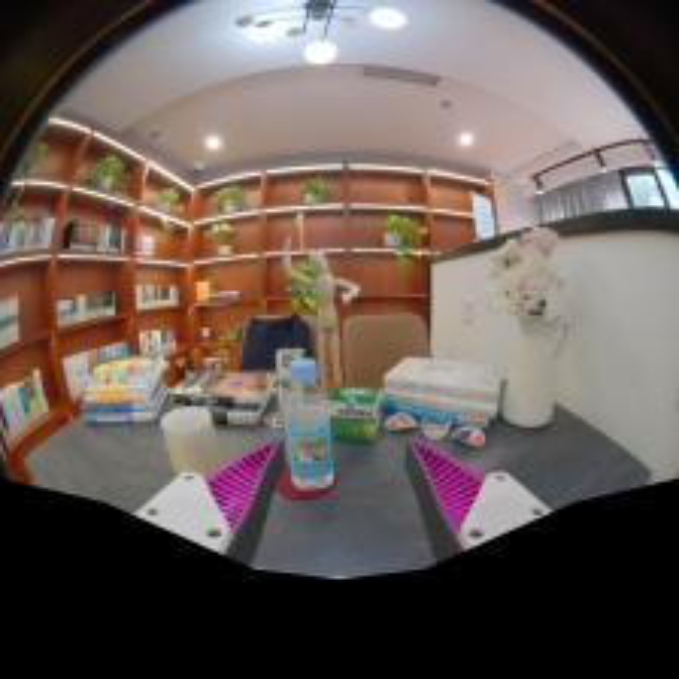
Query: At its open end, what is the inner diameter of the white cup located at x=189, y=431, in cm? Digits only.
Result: 7.5
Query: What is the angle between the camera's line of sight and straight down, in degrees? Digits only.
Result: 79
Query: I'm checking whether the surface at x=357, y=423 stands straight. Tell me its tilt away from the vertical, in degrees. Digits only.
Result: 0
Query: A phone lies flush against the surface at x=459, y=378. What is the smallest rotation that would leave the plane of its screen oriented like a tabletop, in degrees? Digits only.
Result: 3
